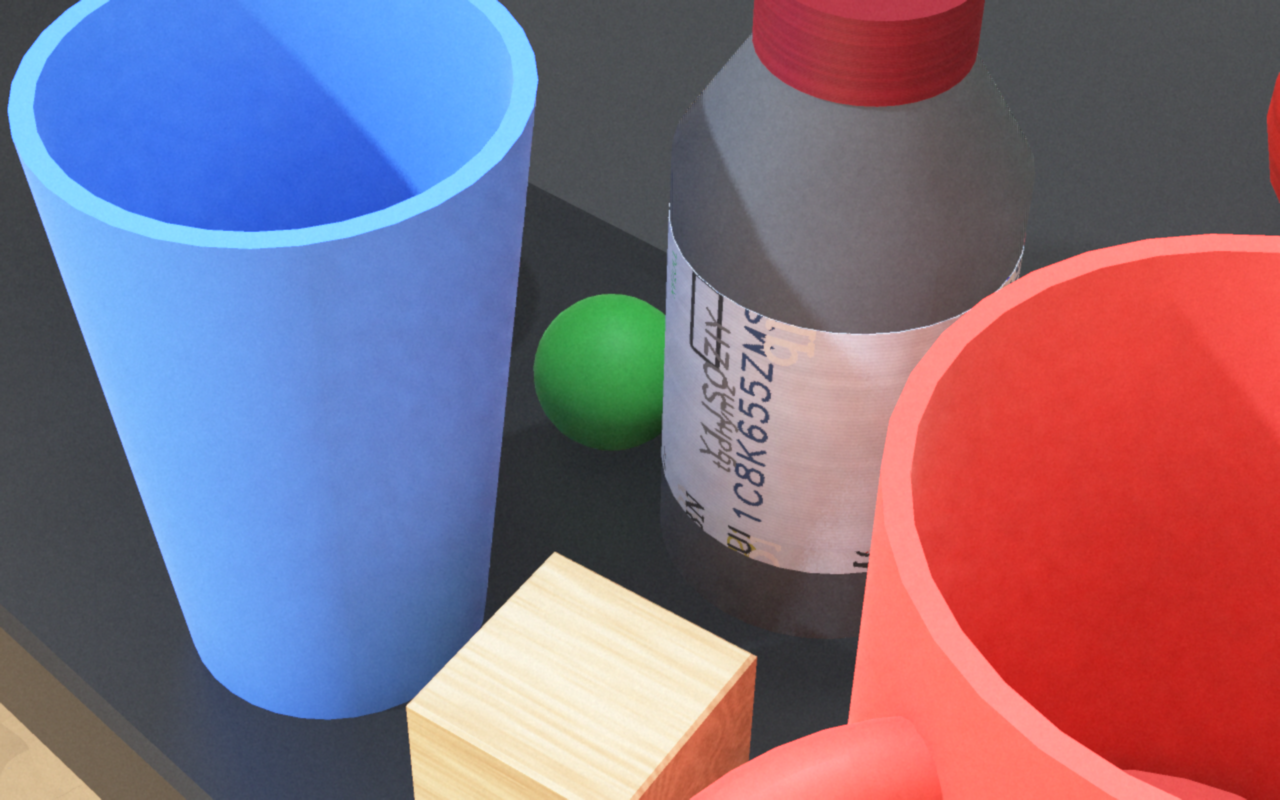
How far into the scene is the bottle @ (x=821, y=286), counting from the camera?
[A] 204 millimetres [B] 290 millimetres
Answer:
[B]
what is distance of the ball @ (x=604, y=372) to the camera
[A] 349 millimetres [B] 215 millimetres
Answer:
[A]
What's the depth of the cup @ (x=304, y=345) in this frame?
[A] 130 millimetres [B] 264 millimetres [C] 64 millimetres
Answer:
[B]
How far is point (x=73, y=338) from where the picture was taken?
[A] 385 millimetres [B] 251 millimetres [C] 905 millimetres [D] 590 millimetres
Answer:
[A]
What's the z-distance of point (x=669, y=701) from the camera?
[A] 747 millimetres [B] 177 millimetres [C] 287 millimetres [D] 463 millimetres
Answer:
[C]
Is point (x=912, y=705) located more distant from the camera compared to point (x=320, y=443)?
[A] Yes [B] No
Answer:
[B]
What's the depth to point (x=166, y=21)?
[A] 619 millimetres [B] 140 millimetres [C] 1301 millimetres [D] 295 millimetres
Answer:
[D]
